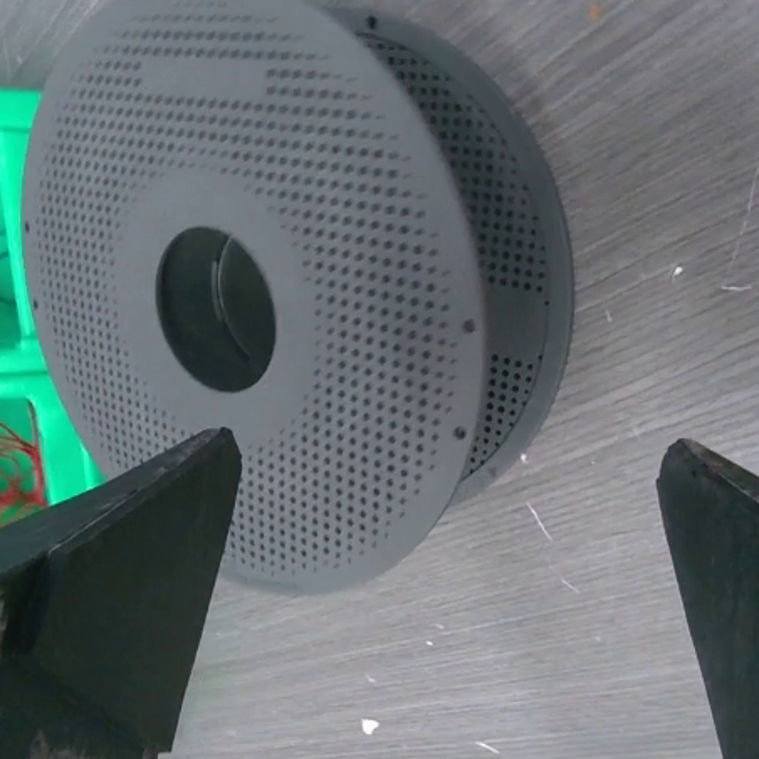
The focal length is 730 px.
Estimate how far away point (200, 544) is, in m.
0.132
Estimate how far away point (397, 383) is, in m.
0.202
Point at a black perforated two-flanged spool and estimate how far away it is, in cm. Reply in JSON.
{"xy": [298, 262], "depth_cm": 20.9}
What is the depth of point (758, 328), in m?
0.216
